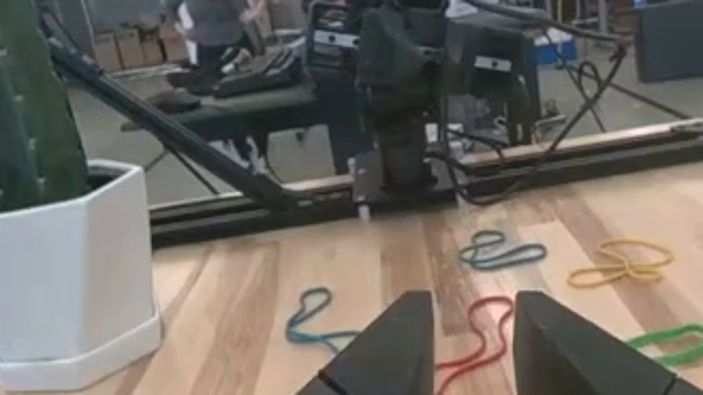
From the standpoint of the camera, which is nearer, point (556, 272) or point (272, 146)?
point (556, 272)

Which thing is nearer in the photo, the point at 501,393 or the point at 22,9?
the point at 501,393

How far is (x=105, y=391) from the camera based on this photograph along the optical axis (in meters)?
0.508

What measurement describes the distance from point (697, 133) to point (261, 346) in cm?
57.1

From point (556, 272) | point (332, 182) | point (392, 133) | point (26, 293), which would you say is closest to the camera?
point (26, 293)

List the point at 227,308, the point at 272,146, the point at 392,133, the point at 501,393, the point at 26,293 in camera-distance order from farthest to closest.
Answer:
1. the point at 272,146
2. the point at 392,133
3. the point at 227,308
4. the point at 26,293
5. the point at 501,393

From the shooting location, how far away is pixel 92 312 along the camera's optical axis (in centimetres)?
51.2

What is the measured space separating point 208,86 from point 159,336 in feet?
3.116

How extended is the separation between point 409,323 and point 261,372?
0.424 meters

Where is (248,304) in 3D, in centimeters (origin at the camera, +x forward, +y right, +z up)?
(60.6, -8.7, -9.2)

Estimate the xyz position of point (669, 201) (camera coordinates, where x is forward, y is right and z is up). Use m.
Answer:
(0.654, 0.311, -0.004)

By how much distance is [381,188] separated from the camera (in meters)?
0.772

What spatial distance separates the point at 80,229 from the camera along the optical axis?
0.490 m

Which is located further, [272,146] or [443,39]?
[272,146]

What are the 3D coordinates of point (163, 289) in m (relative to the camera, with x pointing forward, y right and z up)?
(0.674, -0.176, -0.087)

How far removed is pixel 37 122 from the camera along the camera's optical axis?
509 mm

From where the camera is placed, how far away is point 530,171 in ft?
2.527

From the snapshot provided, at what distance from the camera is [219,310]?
0.608 metres

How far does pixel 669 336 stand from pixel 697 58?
4.816 meters

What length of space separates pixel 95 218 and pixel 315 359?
7.16 inches

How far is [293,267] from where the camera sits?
26.29 inches

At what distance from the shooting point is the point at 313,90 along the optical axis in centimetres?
131.6

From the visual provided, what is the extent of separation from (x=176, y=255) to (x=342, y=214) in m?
0.184
